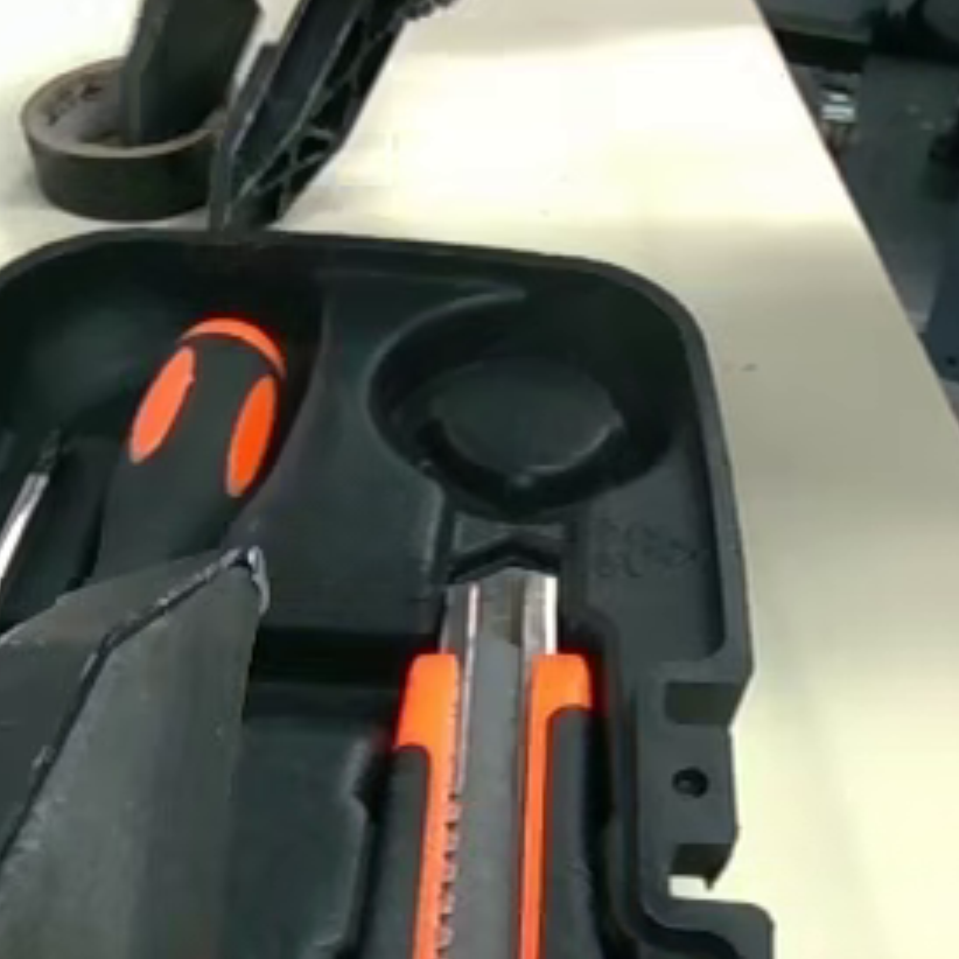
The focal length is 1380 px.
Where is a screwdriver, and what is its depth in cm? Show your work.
Position in the image: (201, 442)
Edge pixels: (132, 434), (260, 481)
Size in the image = sqrt((260 - 132)^2 + (481 - 434)^2) = 136 px
Actual size ≈ 2.4 cm
Depth = focal length * actual size / size in the image = 1380 * 2.4 / 136 = 24.4 cm
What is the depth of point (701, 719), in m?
0.207
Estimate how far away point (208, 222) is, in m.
0.326
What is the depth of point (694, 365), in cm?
25.2
